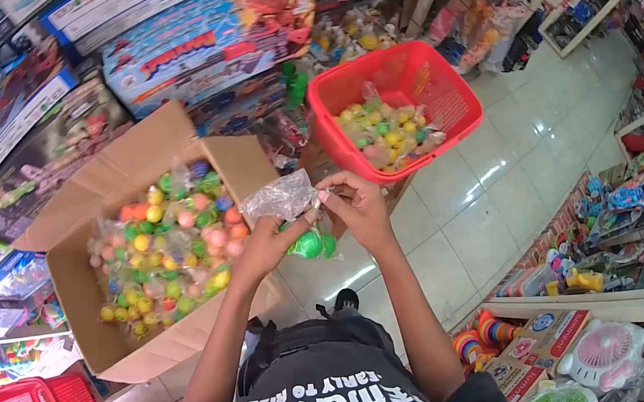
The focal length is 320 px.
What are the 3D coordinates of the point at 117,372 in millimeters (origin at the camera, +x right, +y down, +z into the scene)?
(-413, 344, 467)

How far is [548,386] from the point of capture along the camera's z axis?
0.58 meters

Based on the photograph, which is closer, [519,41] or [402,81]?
[402,81]

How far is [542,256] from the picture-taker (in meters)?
1.48

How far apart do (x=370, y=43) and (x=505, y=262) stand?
4.450ft

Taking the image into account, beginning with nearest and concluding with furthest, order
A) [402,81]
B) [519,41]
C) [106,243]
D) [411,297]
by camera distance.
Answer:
[411,297]
[106,243]
[402,81]
[519,41]

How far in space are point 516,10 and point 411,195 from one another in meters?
1.17

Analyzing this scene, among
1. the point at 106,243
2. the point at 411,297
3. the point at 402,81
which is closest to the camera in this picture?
the point at 411,297

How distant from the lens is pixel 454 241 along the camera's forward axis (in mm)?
1532

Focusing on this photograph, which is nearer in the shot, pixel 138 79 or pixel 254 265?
pixel 254 265

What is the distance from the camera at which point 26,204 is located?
0.45m

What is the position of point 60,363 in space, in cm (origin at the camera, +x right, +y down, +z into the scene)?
(-144.3, 86.7, 110.0)

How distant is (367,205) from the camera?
405mm

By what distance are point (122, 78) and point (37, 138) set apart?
0.19 m

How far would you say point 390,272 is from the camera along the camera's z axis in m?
0.41

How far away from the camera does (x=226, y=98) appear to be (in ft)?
2.58

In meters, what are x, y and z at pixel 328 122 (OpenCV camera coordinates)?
(0.016, -0.165, 0.645)

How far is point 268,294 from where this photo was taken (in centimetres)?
61.4

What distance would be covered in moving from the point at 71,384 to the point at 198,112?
0.90 m

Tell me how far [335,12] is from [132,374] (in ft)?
4.48

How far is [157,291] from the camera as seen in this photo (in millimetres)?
609

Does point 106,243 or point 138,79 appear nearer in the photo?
point 138,79

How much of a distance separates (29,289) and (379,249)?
116.1 cm
